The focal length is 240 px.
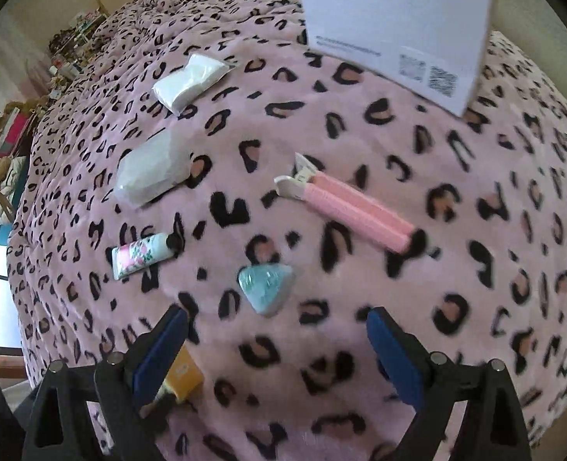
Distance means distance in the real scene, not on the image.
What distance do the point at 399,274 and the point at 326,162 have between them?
10.6 cm

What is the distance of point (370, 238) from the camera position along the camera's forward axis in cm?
16.3

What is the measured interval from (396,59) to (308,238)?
0.196 metres

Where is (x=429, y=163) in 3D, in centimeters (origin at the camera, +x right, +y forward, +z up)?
(12.5, 17.1, 5.9)

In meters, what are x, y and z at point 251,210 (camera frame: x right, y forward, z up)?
(-0.026, 0.193, 0.016)

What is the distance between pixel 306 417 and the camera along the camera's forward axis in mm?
150

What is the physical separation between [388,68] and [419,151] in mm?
98

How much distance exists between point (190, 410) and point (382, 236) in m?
0.233

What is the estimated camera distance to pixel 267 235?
0.188 m

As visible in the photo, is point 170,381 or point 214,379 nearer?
point 170,381

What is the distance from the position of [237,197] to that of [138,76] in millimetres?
403

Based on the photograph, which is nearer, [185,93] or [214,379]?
[214,379]

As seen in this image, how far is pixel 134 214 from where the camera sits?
23.2cm

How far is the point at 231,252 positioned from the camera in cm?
19.3

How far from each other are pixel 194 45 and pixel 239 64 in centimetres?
14.9

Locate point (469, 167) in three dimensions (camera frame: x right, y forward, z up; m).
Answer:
(0.167, 0.160, 0.058)

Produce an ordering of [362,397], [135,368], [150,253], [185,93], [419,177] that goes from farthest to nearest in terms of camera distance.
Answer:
1. [185,93]
2. [150,253]
3. [419,177]
4. [362,397]
5. [135,368]

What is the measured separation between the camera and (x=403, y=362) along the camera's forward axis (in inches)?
2.80

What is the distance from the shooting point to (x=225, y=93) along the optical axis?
0.252m

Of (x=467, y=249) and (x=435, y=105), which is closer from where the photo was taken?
(x=467, y=249)

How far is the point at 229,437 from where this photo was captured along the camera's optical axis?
153mm

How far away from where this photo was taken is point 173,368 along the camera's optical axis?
0.159 meters

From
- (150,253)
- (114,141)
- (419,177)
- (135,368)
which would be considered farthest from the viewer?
(114,141)
